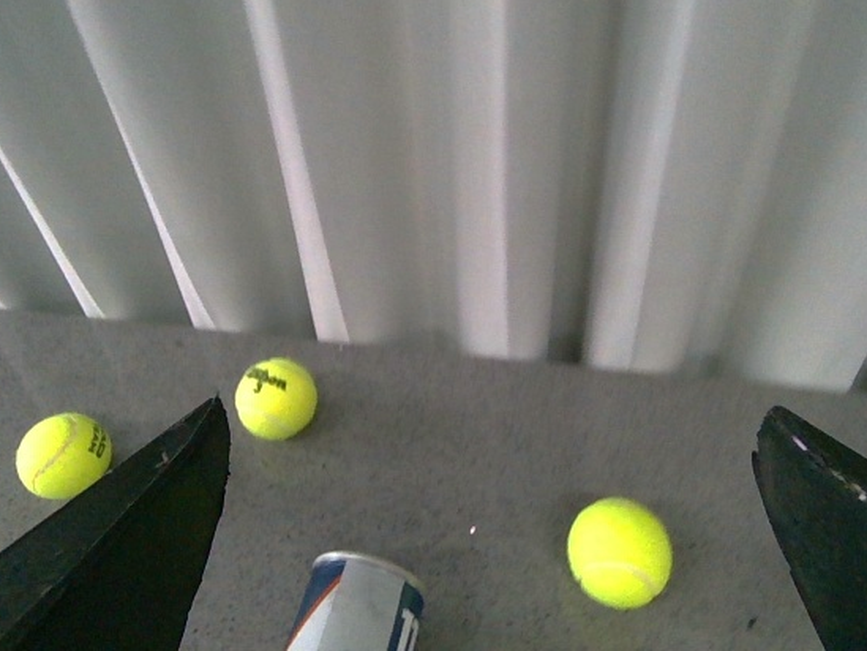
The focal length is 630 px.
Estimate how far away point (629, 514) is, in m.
0.42
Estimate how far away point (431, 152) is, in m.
0.55
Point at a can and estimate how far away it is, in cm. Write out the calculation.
Position in the image: (362, 604)
Edge pixels: (302, 601), (422, 601)
Apparent size = 422 − 302 = 120 px
Real size ≈ 7.3 cm
Depth = focal length × real size / apparent size = 630 × 7.3 / 120 = 38.3 cm
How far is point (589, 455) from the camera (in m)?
0.54
